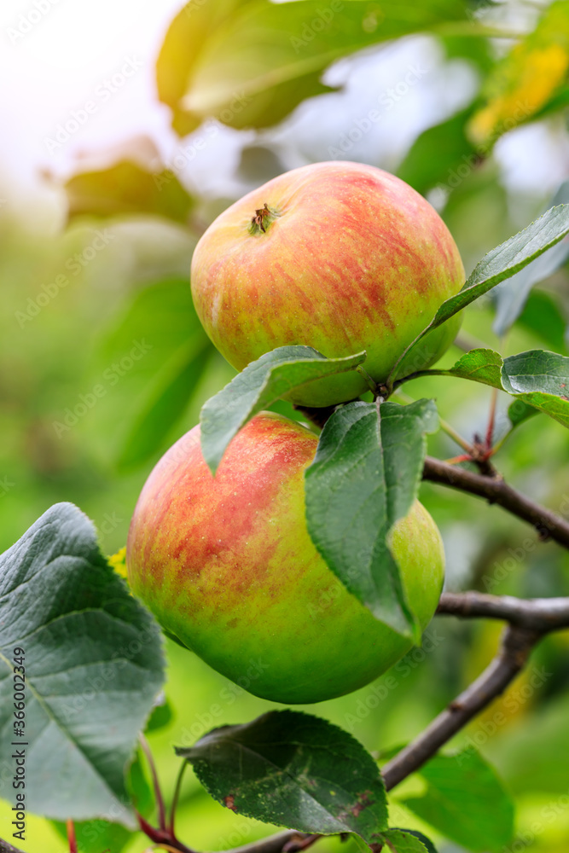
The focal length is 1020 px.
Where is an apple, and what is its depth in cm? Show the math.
Position in the image: (264, 568)
Endpoints: (149, 478), (390, 665)
Size in the image = sqrt((390 - 149)^2 + (665 - 478)^2) = 305 px
Actual size ≈ 8.0 cm
Depth = focal length * actual size / size in the image = 1020 * 8.0 / 305 = 26.8 cm
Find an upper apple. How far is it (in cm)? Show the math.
Position in the image: (329, 275)
Endpoints: (191, 272), (462, 275)
Size in the image = sqrt((462 - 191)^2 + (275 - 272)^2) = 271 px
Actual size ≈ 7.3 cm
Depth = focal length * actual size / size in the image = 1020 * 7.3 / 271 = 27.5 cm
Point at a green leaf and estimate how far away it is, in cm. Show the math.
Position in the image: (368, 499)
Endpoints: (362, 603), (373, 403)
Size in the image = sqrt((373 - 362)^2 + (603 - 403)^2) = 200 px
Actual size ≈ 4.5 cm
Depth = focal length * actual size / size in the image = 1020 * 4.5 / 200 = 22.9 cm
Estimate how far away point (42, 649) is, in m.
0.24
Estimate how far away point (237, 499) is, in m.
0.27
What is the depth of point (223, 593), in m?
0.27
